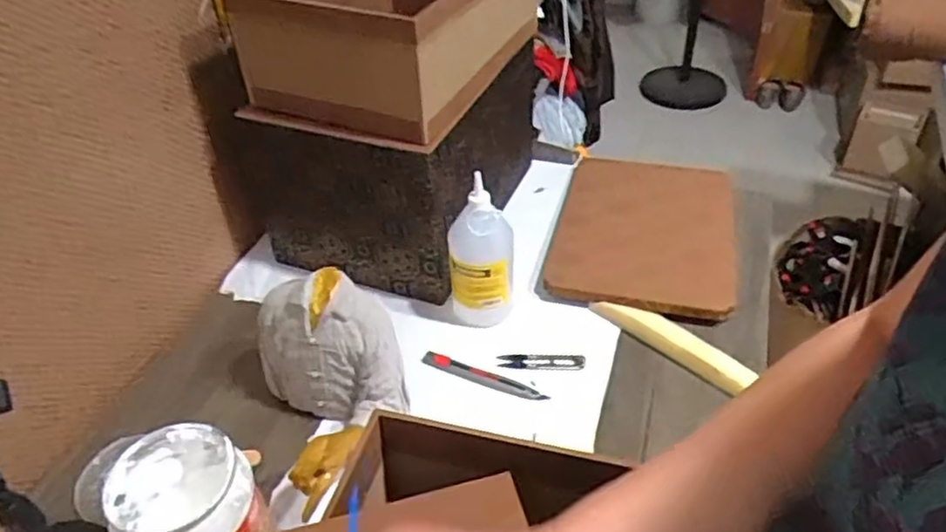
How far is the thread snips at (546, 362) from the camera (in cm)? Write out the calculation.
Endpoints: (498, 361), (586, 362)
Actual size ~ 10.6 cm
Size in pixels = sqrt((586 - 498)**2 + (362 - 361)**2) = 88 px
Focal length ~ 690 px
Depth = focal length * actual size / size in pixels = 690 * 10.6 / 88 = 83.1 cm
